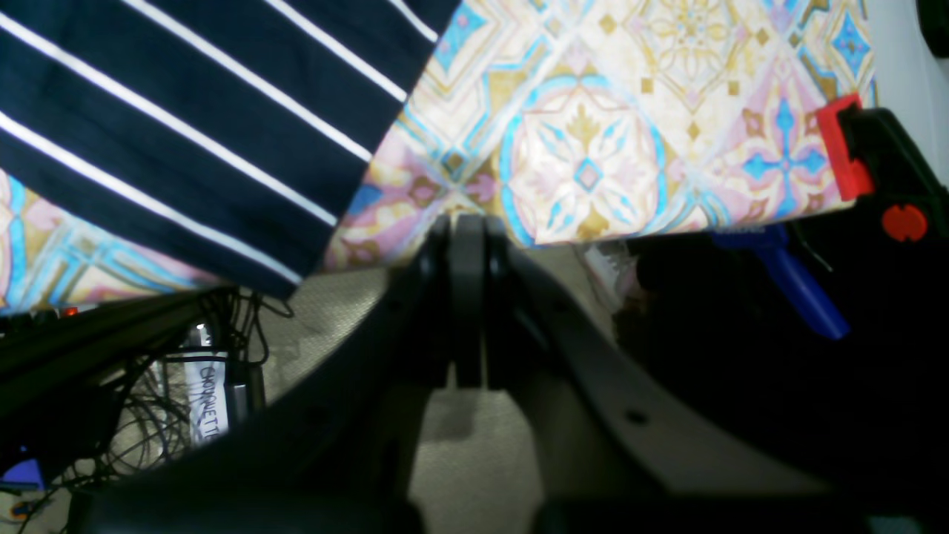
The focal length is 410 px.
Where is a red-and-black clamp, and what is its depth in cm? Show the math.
Location: (861, 163)
Endpoints: (831, 102), (925, 239)
Apparent size = sqrt((925 - 831)^2 + (239 - 102)^2) = 166 px
Real size: about 8.7 cm
Depth = focal length * real size / apparent size = 410 * 8.7 / 166 = 21.5 cm
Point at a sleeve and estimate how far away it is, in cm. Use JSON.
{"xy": [185, 125], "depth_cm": 13.1}
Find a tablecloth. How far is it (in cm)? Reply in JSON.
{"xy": [592, 149], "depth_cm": 18.1}
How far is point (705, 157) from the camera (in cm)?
20.2
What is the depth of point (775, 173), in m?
0.22
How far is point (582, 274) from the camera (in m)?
1.09
